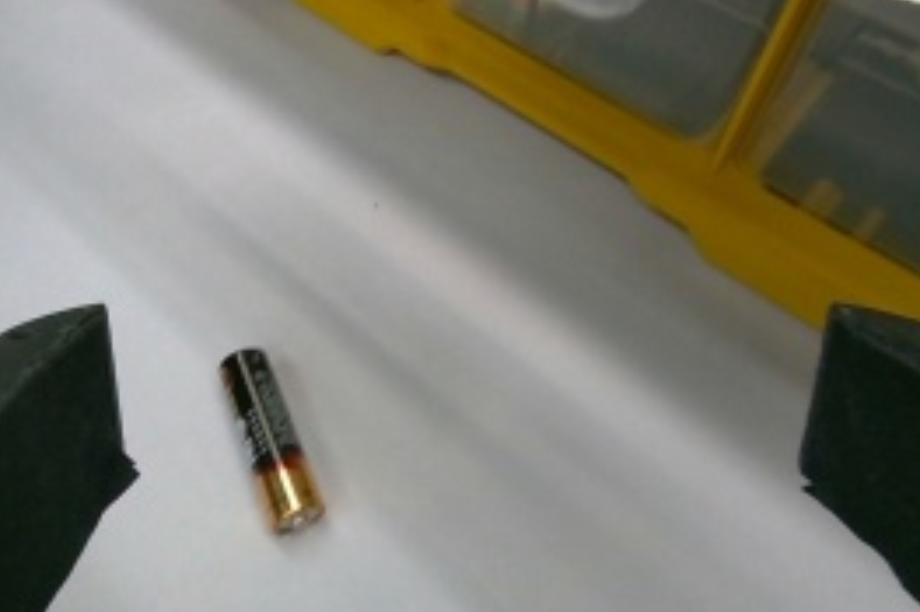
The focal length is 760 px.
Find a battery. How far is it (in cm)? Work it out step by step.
Pixel: (264, 417)
Endpoints: (238, 351), (301, 526)
Size in pixels = √((301 - 238)² + (526 - 351)²) = 186 px
Actual size ≈ 5.0 cm
Distance = focal length · actual size / size in pixels = 760 · 5.0 / 186 = 20.4 cm
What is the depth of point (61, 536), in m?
0.08
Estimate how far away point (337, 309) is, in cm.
22.8
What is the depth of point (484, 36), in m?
0.26
